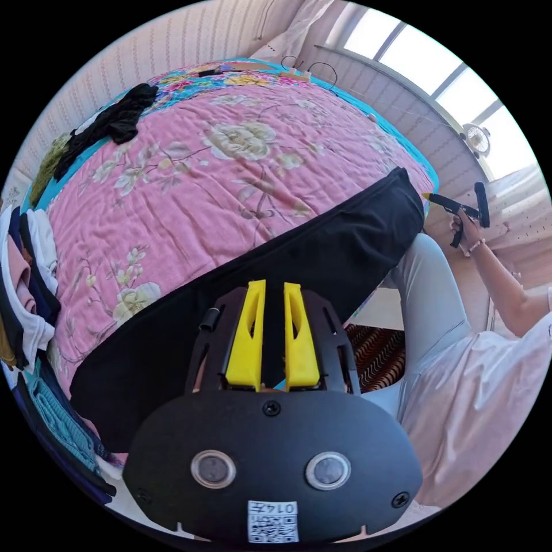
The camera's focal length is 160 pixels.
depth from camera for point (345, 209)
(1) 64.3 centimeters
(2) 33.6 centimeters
(2)
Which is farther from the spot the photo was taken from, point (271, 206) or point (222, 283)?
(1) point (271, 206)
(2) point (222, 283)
(1)
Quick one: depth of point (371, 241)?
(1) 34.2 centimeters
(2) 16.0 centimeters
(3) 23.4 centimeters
(1)
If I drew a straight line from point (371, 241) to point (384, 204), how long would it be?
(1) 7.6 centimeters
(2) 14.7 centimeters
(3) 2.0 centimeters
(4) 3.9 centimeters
(2)
